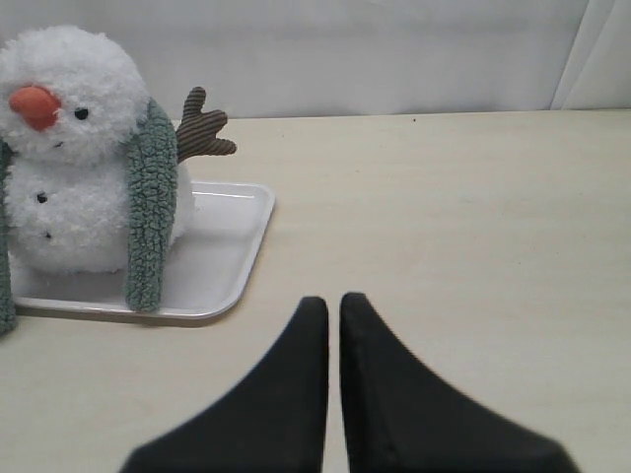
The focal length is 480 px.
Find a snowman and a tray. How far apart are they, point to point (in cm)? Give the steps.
Snowman: at (100, 201), depth ≈ 35.6 cm
Tray: at (211, 260), depth ≈ 42.6 cm
Gap across the image ≈ 8.2 cm
Depth gap = 42.6 - 35.6 = 7.0 cm
Total distance = √(gap across the image² + depth gap²) = √(8.2² + 7.0²) = 10.8 cm
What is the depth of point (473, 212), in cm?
48.7
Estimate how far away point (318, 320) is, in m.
0.100
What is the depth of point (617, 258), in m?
0.426
